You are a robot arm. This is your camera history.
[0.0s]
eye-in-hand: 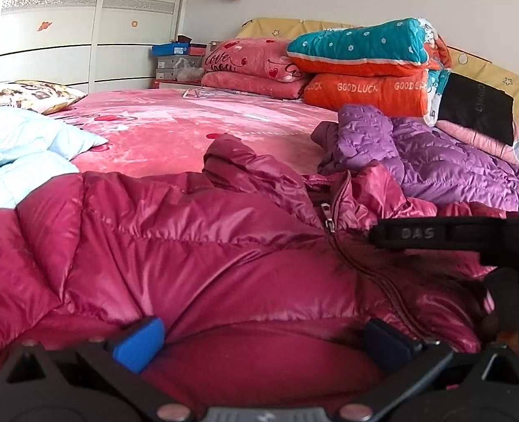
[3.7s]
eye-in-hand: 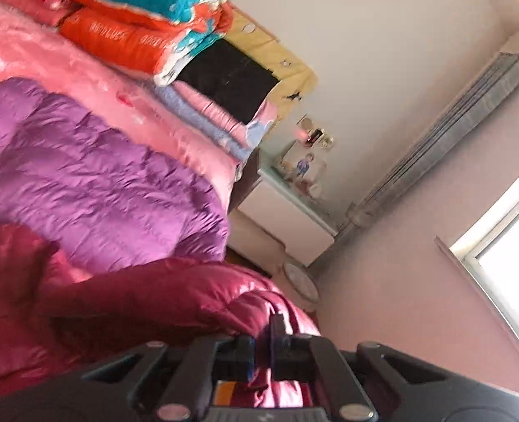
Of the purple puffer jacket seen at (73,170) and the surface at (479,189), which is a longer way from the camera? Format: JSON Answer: {"estimate": "surface at (479,189)"}
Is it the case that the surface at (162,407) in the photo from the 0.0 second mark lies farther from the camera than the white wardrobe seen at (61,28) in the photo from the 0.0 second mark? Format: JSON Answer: {"estimate": false}
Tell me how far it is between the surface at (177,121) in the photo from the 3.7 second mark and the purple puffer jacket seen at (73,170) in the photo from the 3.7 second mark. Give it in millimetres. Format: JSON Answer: {"estimate_mm": 792}
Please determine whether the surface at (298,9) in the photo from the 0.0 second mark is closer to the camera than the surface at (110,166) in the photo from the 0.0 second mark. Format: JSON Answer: {"estimate": false}
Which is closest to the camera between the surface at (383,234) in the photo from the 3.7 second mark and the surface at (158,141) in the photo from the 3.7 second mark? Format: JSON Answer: {"estimate": "surface at (158,141) in the photo from the 3.7 second mark"}
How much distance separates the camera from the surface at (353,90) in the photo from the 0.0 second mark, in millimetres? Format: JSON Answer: {"estimate_mm": 1148}
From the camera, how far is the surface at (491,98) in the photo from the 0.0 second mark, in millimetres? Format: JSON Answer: {"estimate_mm": 993}
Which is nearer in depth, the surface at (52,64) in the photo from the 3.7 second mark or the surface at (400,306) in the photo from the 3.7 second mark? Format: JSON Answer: {"estimate": "surface at (52,64) in the photo from the 3.7 second mark"}
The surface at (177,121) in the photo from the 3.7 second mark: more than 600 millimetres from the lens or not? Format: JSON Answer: {"estimate": true}
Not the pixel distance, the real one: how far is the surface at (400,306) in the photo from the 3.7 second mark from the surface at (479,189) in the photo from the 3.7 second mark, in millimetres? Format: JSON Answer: {"estimate_mm": 618}
